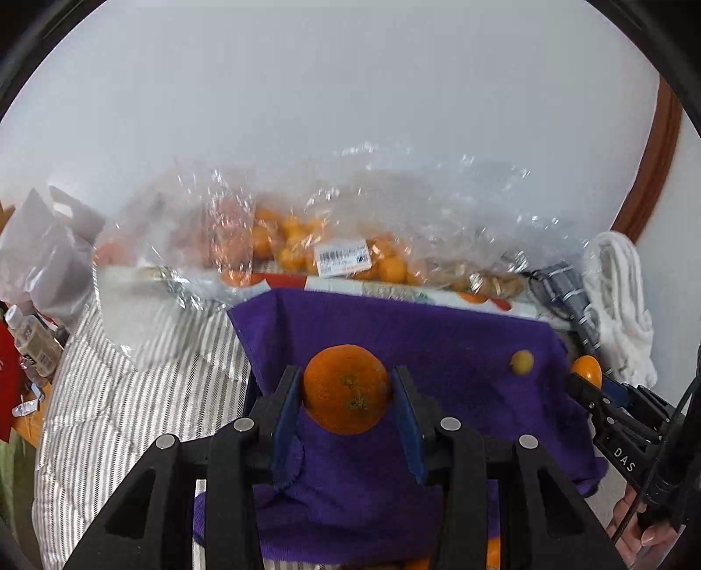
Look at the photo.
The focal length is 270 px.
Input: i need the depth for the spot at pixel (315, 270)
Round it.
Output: Close to 0.28 meters.
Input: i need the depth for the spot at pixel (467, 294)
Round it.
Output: Close to 0.29 meters.
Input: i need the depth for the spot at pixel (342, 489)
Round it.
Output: Close to 0.16 meters.
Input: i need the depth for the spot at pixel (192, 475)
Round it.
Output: Close to 0.06 meters.
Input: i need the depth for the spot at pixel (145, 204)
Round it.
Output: Close to 0.21 meters.
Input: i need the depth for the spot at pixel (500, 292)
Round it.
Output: Close to 0.31 meters.
